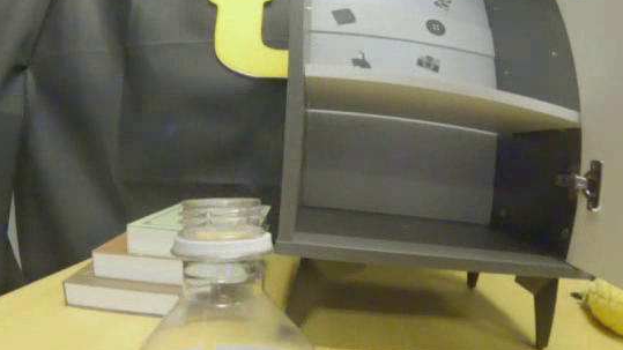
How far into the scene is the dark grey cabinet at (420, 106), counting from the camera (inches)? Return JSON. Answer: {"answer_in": 19.9}
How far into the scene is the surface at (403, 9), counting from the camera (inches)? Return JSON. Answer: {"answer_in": 26.6}
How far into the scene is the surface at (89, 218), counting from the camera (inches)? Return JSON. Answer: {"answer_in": 33.2}
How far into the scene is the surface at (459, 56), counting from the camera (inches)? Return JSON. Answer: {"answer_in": 26.3}
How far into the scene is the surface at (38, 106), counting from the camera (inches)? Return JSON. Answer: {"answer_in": 31.8}
